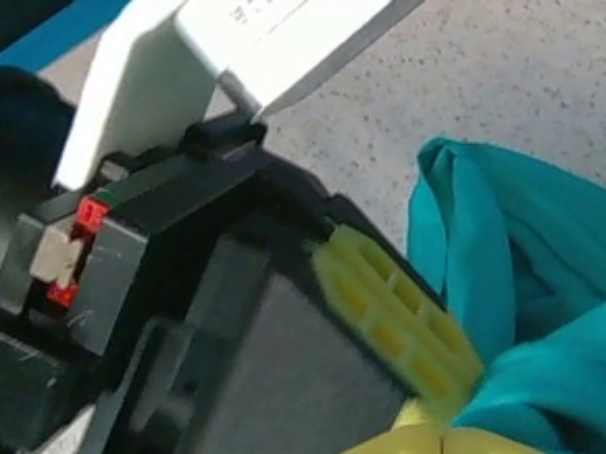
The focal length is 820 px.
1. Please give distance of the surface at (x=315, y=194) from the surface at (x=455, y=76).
The surface at (x=315, y=194) and the surface at (x=455, y=76) sit about 10.8in from each other.
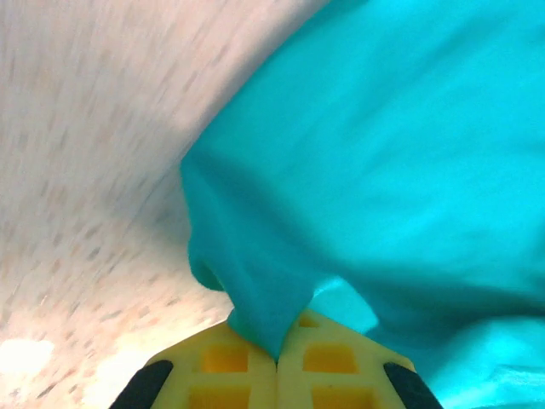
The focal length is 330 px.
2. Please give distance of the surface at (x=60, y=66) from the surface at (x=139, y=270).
The surface at (x=60, y=66) and the surface at (x=139, y=270) sit about 3.4in from each other.
